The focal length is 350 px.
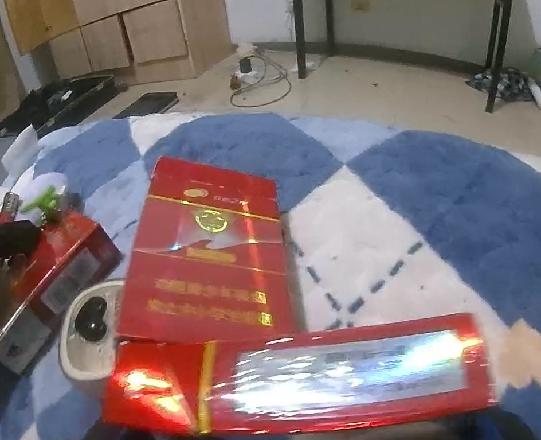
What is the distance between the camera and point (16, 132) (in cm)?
152.1

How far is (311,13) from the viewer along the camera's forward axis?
171.3cm

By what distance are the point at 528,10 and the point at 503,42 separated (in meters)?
0.537

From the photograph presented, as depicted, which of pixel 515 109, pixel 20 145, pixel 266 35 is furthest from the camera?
pixel 266 35

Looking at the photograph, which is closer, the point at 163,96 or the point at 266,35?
the point at 163,96

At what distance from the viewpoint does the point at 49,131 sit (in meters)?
1.511

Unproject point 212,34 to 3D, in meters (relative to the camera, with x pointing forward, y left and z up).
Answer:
(1.817, 0.339, 1.045)

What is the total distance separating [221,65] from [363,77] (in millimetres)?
787

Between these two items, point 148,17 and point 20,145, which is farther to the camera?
point 148,17

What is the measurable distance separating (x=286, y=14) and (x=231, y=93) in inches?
26.32

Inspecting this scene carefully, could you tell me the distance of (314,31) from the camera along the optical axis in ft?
5.823

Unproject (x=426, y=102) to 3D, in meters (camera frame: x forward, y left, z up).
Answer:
(1.359, -0.636, 0.511)

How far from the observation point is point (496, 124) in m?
1.219

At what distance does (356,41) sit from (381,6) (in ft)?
0.827

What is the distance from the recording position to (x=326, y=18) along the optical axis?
5.552 ft

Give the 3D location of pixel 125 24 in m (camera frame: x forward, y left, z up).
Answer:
(1.630, 0.799, 1.078)

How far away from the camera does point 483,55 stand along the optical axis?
148.8 centimetres

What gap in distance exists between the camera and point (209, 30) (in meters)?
1.785

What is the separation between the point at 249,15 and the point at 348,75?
0.744 metres

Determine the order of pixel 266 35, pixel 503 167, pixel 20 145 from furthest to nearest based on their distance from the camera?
pixel 266 35 > pixel 20 145 > pixel 503 167

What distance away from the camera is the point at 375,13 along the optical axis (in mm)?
1601

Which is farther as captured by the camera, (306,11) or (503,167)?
(306,11)

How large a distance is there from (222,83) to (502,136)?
1.272 metres
